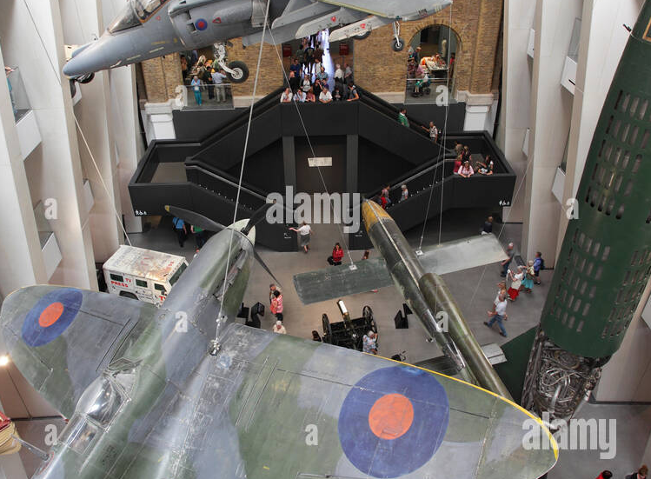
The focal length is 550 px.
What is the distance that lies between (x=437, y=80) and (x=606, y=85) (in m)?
9.35

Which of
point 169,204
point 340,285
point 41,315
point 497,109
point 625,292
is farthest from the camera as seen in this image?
point 497,109

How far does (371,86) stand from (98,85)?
994cm

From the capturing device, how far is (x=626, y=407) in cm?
1242

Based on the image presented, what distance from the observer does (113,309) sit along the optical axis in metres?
9.76

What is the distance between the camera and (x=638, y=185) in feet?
18.6

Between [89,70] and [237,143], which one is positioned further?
[237,143]

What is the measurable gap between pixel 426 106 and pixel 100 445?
1642 centimetres

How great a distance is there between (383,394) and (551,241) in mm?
11104

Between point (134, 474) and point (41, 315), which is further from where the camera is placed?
point (41, 315)

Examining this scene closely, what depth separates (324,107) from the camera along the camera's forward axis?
1652 centimetres

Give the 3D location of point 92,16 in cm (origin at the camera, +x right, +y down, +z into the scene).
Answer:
(-616, -587, 1451)

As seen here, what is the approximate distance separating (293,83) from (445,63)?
22.0 ft

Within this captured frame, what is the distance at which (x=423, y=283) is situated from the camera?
11.1m

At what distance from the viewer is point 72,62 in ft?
36.2

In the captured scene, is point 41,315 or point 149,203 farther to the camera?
point 149,203

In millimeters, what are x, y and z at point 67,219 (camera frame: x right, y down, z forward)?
(-6081, -464, 12818)

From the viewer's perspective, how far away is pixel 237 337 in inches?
350

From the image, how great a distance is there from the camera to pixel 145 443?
759cm

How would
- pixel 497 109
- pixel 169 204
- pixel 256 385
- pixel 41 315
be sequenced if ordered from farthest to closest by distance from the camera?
pixel 497 109 > pixel 169 204 > pixel 41 315 > pixel 256 385

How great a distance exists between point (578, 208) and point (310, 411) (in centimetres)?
433

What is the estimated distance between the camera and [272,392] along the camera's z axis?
26.0 ft

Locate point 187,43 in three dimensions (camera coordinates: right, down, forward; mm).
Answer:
(-2752, -3879, 10950)
